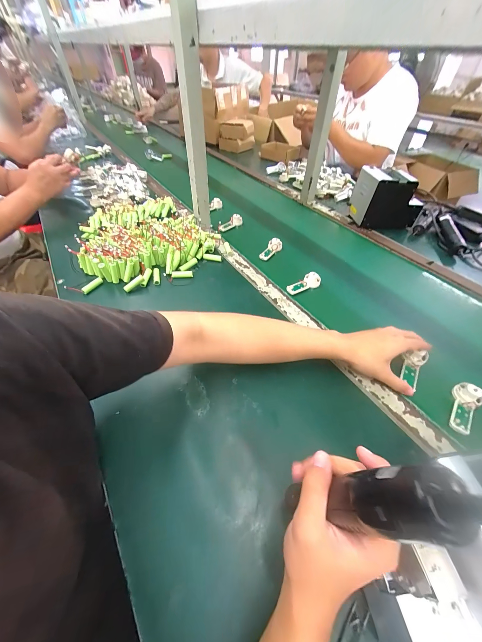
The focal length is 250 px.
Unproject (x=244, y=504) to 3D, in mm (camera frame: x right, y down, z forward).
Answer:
(4, 234, 316)

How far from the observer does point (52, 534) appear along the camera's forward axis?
240mm

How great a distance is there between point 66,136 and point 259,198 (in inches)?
53.72

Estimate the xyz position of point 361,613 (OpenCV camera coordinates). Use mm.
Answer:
(124, 301, 255)

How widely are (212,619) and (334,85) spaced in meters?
1.165

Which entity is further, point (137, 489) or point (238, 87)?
point (238, 87)

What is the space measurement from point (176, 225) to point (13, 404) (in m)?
0.570

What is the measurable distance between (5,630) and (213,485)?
20.2 centimetres

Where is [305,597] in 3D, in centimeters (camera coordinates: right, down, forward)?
(5.1, 21.8, 19.5)

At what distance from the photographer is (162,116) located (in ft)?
6.377

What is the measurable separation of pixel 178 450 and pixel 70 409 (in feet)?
0.535

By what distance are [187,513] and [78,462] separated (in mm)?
145

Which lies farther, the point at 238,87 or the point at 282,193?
the point at 238,87

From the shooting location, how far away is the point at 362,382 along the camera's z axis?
0.431 metres

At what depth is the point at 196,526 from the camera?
30.2cm

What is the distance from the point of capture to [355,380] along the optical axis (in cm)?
43.4

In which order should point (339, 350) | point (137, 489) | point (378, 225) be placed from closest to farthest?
1. point (137, 489)
2. point (339, 350)
3. point (378, 225)

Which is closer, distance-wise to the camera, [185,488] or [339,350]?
[185,488]

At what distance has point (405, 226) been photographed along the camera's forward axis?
0.822m

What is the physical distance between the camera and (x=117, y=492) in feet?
1.057

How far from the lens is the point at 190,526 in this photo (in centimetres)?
30.3

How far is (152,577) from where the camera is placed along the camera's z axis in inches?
10.67

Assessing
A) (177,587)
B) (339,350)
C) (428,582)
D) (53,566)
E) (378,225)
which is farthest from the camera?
(378,225)
